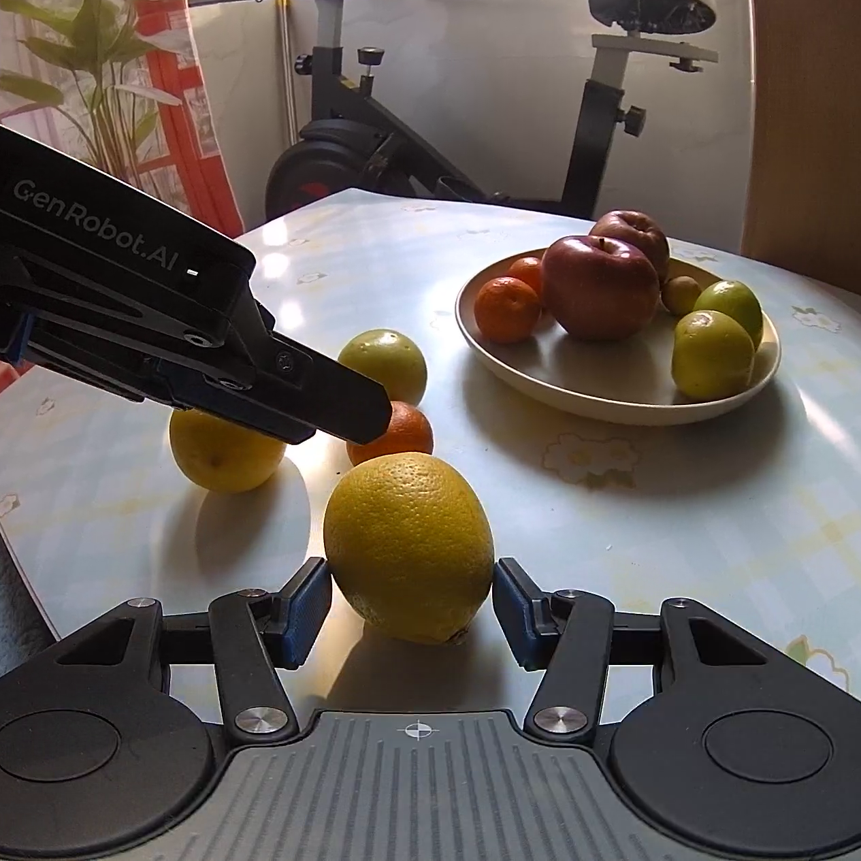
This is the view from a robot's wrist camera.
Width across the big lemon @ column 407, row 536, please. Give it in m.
0.042 m
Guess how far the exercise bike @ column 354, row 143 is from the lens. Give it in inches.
36.3 in
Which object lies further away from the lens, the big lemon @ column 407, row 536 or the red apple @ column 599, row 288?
The red apple
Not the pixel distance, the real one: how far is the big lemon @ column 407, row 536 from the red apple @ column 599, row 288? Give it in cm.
19.1 cm
